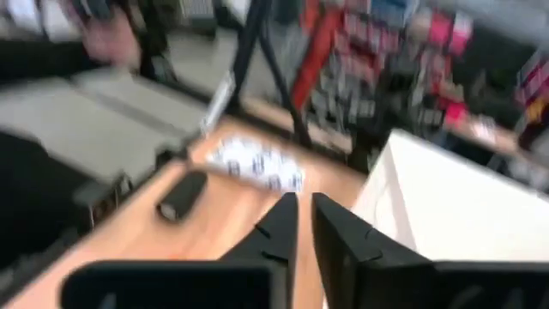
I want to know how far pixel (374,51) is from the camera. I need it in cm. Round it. It's about 204 centimeters away.
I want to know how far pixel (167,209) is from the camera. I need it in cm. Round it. It's about 39 centimeters away.
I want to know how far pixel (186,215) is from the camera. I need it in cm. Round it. It's about 42 centimeters away.
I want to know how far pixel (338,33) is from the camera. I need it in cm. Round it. It's about 216 centimeters away.
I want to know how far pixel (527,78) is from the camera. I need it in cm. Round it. It's about 314 centimeters away.
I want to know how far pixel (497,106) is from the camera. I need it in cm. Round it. It's about 228 centimeters away.
